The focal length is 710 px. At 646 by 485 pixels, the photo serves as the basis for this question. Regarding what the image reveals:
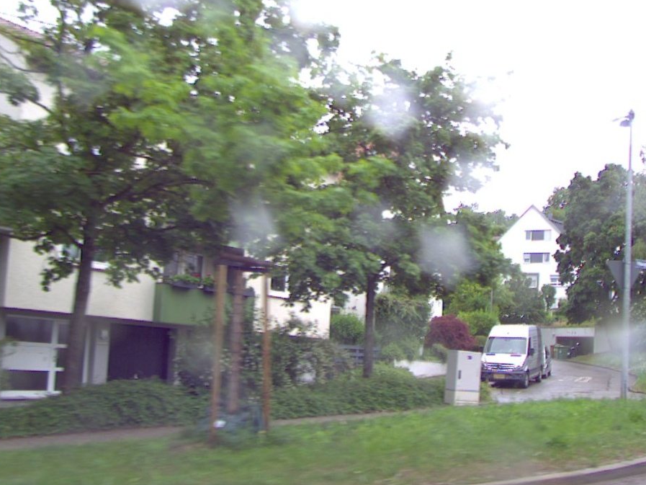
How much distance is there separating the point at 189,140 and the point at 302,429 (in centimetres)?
329

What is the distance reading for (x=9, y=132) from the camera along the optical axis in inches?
443

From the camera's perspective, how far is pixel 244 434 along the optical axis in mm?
7061

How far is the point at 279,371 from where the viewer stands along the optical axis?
1440 cm

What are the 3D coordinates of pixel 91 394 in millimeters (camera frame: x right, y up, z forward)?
(-3767, -2360, 11164)

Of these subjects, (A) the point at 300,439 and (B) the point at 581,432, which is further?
(B) the point at 581,432

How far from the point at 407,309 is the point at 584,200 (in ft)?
123

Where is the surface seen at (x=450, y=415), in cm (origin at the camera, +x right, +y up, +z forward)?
(165, -216, 915)

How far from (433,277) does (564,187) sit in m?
46.7

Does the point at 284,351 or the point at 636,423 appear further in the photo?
the point at 284,351

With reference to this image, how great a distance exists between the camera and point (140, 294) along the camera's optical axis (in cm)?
2005

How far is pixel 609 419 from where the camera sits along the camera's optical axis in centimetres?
919

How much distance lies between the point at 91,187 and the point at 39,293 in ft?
26.8

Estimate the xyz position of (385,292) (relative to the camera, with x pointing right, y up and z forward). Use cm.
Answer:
(265, -210, 3066)

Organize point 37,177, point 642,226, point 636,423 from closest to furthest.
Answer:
point 636,423 → point 37,177 → point 642,226

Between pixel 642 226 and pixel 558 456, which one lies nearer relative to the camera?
pixel 558 456

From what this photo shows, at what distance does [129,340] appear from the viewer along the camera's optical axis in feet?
67.9

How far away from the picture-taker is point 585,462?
707 centimetres

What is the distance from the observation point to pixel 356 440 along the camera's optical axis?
7295mm

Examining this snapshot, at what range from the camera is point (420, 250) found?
16.3 metres

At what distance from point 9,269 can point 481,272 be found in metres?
11.4

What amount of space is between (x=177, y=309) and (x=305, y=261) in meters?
7.43

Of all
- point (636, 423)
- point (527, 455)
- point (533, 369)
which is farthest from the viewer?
point (533, 369)
